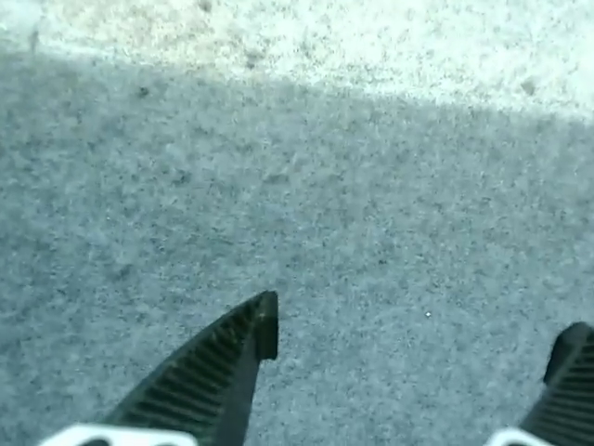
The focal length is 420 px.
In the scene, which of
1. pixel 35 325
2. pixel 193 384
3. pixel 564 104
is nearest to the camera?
pixel 193 384

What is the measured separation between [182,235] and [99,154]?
0.170 ft

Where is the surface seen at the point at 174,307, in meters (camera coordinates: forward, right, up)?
(0.187, -0.059, -0.037)

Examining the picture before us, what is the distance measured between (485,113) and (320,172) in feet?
0.32

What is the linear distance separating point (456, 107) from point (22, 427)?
0.25 meters

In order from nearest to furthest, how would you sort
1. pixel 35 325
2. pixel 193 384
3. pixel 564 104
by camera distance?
pixel 193 384 → pixel 35 325 → pixel 564 104

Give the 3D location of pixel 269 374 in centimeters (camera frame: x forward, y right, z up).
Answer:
(19.0, -1.7, -6.8)

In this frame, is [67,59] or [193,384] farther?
[67,59]

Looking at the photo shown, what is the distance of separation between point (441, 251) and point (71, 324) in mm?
172

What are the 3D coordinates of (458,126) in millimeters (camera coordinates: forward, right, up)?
(218, 79, 51)

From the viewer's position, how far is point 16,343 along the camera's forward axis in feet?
0.58

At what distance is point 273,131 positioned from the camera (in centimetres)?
20.2

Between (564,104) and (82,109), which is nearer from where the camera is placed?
(82,109)

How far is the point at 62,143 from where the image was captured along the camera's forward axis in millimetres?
188

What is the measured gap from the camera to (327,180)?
7.97 inches

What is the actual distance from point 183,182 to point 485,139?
155 mm

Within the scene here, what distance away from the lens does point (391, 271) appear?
0.662ft

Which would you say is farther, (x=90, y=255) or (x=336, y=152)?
(x=336, y=152)

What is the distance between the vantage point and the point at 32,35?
19.2 centimetres

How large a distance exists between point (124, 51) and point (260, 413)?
17.8 centimetres

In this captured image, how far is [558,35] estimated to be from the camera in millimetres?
239

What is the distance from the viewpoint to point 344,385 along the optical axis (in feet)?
0.63

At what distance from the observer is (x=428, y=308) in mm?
202
